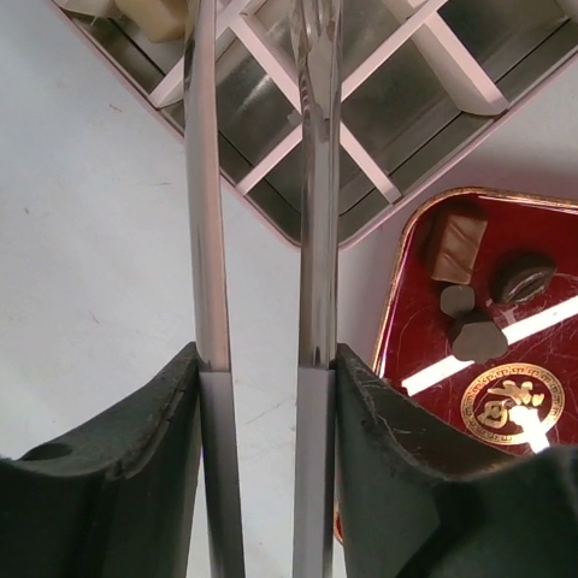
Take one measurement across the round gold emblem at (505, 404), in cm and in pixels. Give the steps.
Real span ≈ 5.6 cm
Edges: (461, 404), (564, 404)
Span in the image = 564 − 461 = 103 px
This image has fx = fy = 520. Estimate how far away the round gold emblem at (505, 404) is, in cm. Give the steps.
Distance from the camera = focal length × real span ÷ span in the image = 520 × 5.6 ÷ 103 = 28.3 cm
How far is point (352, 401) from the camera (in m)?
0.102
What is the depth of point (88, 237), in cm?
27.6
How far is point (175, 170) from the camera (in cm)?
25.6
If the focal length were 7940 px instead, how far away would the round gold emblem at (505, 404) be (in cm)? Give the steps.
Distance from the camera = focal length × real span ÷ span in the image = 7940 × 5.6 ÷ 103 = 431.7 cm
